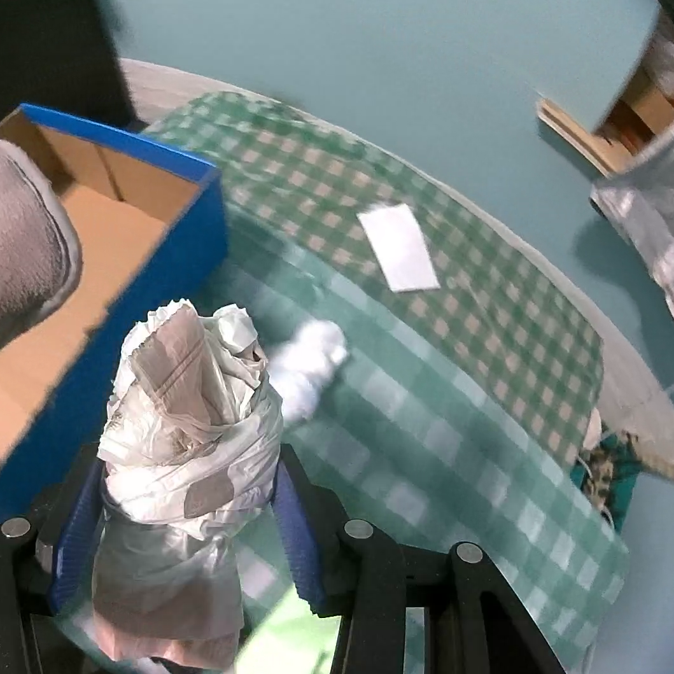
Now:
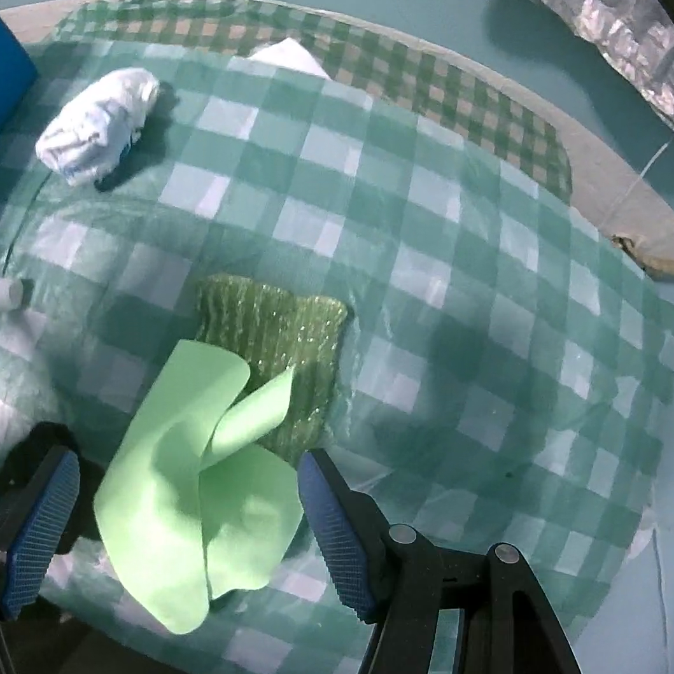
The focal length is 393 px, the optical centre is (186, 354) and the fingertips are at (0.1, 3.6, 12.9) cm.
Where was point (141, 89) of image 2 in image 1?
[334, 352]
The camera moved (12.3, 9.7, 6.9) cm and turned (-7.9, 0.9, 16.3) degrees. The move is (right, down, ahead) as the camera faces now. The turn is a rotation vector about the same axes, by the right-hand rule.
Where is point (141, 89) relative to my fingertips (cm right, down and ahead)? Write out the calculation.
Match in image 1: (334, 352)
Lens distortion: too large to triangulate
Depth by eye ~ 20.5 cm
Right of the camera ~ -2.8 cm
Down from the camera ~ -16.6 cm
From the fingertips = (right, down, depth) - fingertips = (-2.8, -16.6, 20.5) - (0.1, 3.6, 12.9) = (-2.9, -20.2, 7.6) cm
If I closed now, would that point be between the fingertips? no
